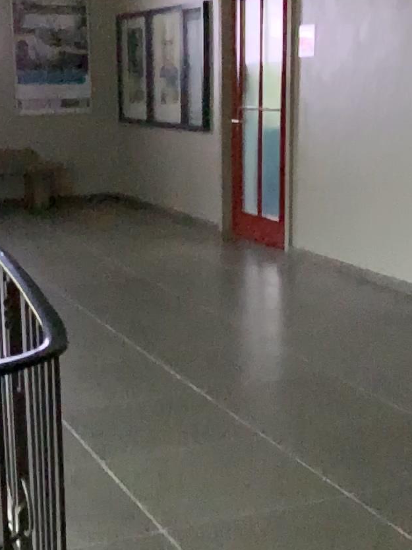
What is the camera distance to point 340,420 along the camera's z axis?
14.1 feet

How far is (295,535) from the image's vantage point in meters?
3.28

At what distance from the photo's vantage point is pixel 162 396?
4.68 metres

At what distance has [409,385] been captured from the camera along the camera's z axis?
473cm

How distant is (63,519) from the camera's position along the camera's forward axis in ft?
10.7

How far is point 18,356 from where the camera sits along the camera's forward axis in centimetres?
203

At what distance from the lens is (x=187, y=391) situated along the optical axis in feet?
15.5
